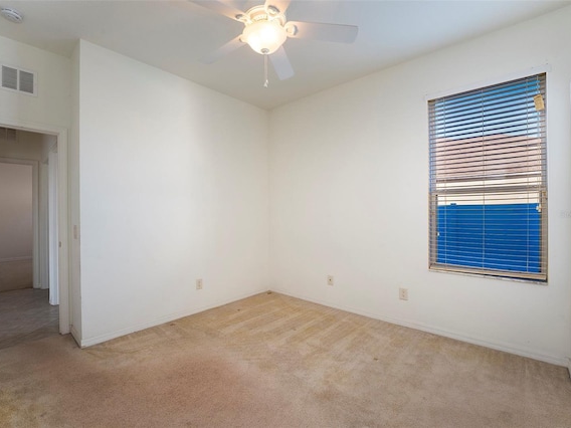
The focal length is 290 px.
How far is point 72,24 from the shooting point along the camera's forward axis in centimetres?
227

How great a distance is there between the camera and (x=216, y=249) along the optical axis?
367 centimetres

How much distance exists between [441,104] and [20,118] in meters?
3.88

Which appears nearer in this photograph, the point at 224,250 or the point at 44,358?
the point at 44,358

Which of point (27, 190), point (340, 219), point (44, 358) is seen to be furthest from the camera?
point (27, 190)

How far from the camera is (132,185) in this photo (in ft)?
9.33

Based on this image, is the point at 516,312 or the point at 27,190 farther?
the point at 27,190

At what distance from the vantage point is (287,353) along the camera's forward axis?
8.06ft

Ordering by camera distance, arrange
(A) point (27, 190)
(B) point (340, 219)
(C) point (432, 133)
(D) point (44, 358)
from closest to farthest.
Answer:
1. (D) point (44, 358)
2. (C) point (432, 133)
3. (B) point (340, 219)
4. (A) point (27, 190)

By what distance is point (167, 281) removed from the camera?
314 cm

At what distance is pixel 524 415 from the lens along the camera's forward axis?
1753mm

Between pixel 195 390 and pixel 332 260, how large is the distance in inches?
85.0

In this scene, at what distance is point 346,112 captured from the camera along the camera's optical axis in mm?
3457

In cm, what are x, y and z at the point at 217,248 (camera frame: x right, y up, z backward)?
(-88, -45, -368)

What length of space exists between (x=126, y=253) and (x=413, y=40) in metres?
3.36

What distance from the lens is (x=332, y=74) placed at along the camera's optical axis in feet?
10.6

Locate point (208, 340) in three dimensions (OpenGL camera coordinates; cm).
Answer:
(-73, -119, -269)

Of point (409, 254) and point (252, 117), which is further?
point (252, 117)

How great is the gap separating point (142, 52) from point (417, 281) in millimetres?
3532

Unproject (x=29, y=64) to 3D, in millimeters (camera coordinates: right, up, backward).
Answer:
(-2331, 1360, -2524)

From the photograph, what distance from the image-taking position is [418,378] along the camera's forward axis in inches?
83.0

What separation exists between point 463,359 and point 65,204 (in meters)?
3.83

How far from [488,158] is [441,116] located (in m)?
0.58
